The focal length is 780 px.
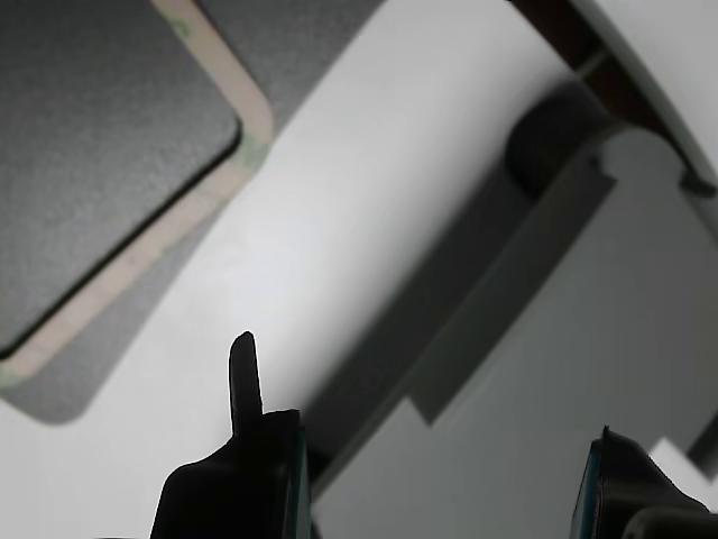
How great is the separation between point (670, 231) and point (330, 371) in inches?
6.15

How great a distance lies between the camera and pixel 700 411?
35.8cm

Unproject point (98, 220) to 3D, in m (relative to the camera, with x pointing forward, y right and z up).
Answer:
(0.260, -0.097, 0.024)

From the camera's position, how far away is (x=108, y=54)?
23.7cm

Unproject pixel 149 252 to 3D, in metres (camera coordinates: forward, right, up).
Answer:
(0.271, -0.081, 0.013)

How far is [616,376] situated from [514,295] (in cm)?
9.2

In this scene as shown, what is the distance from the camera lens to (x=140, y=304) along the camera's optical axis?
0.282 metres

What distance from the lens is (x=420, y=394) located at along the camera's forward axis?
275 mm

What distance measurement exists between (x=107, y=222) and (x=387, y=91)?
11.4cm

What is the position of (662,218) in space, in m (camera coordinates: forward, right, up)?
(0.297, 0.119, 0.028)

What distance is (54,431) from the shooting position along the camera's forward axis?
0.294 meters

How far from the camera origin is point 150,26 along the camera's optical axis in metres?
0.238

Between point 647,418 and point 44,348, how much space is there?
0.270 meters

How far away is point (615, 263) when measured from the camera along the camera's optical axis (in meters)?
0.299

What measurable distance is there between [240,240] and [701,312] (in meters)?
0.209

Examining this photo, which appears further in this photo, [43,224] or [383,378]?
[383,378]

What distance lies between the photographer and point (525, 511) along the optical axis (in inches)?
13.38

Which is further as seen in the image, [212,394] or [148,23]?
[212,394]

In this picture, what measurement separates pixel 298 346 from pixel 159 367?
0.058m

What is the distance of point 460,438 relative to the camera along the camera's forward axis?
309 millimetres
